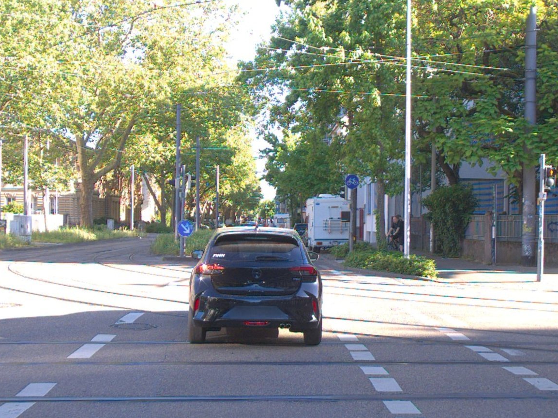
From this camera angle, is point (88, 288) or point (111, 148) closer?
point (88, 288)

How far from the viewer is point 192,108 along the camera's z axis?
2299 inches

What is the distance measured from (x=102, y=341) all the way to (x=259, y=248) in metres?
2.47

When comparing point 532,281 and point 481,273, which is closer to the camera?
point 532,281

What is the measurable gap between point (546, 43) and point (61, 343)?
22.6m

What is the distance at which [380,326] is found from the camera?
11.6 meters

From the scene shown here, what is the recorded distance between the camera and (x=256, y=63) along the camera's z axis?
124ft

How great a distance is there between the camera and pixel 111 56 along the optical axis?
190ft

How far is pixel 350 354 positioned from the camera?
9133 mm

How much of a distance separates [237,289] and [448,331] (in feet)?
12.0

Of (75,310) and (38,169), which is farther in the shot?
(38,169)

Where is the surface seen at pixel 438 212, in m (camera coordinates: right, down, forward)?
(6.81, 0.13, 33.42)

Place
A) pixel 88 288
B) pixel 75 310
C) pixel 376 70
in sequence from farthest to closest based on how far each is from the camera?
1. pixel 376 70
2. pixel 88 288
3. pixel 75 310

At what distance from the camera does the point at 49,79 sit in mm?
37836

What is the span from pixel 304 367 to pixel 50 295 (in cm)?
943

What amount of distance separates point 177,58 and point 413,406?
2088 inches

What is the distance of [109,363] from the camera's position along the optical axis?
28.4ft

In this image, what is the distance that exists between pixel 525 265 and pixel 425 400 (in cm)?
2021

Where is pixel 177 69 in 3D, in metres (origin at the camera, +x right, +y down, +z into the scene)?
(-7.47, -9.86, 57.97)

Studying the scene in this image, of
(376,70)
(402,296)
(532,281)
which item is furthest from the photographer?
(376,70)

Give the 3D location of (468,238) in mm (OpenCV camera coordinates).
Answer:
(7822, 1173, 32158)

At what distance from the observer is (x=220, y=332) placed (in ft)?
30.4

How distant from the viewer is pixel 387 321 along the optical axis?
12274mm
